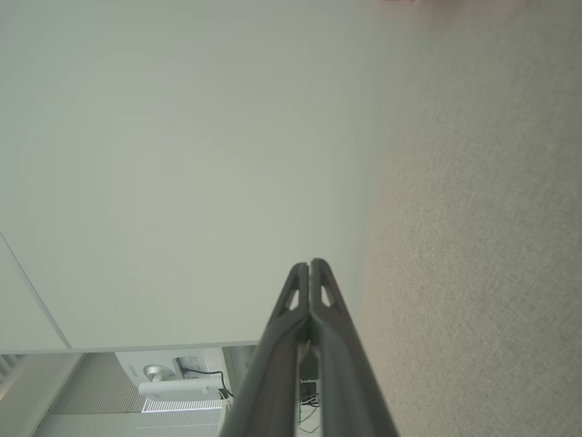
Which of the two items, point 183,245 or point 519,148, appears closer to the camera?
point 519,148

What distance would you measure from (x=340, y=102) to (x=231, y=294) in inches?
24.58

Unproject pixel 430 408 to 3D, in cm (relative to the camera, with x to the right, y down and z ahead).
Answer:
(11.6, 15.9, 22.8)

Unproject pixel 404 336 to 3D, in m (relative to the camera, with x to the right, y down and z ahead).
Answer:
(0.113, 0.118, 0.283)

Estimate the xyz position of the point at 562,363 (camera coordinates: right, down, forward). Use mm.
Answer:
(121, 64, 118)

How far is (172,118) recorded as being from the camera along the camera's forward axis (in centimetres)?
70.9

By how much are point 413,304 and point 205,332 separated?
892 millimetres

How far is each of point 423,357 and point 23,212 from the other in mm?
995

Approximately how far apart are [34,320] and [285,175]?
0.951 meters

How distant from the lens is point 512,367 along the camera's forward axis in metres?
0.145

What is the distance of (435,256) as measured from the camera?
22.7 centimetres

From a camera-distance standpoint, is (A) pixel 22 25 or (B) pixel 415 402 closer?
(B) pixel 415 402

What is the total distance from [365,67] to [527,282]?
24.39 inches

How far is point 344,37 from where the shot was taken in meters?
0.627

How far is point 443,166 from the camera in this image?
21.9 cm

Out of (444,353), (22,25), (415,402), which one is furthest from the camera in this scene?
(22,25)

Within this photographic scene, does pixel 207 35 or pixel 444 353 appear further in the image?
pixel 207 35

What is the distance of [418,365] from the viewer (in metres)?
0.252

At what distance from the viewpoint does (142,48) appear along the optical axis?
651 mm

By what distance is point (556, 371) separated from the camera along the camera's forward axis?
4.76 inches

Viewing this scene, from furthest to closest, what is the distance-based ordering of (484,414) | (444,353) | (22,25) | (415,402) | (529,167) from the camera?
(22,25)
(415,402)
(444,353)
(484,414)
(529,167)

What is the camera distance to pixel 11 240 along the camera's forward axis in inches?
32.90

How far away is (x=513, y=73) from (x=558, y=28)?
2.7cm
